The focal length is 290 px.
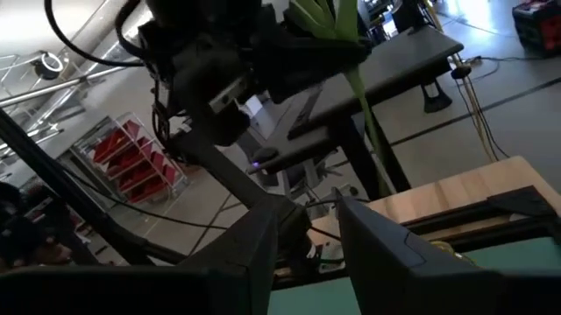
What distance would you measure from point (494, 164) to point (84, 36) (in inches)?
216.38

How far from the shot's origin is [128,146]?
488.6 centimetres

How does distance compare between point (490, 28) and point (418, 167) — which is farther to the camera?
point (490, 28)

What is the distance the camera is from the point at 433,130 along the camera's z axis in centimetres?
231.8

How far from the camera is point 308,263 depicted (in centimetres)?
51.7

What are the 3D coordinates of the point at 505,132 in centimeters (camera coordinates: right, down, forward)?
(145.9, -17.4, 185.0)

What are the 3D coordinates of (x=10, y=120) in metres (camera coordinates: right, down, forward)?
(-0.511, -0.073, 0.528)

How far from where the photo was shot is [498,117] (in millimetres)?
2011

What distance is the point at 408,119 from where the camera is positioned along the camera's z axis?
2.731m

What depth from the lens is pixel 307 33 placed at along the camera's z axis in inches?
8.17

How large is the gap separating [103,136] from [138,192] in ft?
3.866

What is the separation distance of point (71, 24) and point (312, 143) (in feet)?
15.751

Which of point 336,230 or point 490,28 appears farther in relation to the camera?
point 490,28

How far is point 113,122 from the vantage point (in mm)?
4983

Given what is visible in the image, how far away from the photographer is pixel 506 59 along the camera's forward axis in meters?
2.589

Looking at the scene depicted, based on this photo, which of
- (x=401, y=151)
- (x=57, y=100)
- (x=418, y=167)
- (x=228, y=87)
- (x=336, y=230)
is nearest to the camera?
(x=228, y=87)

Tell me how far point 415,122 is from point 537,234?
2440 mm
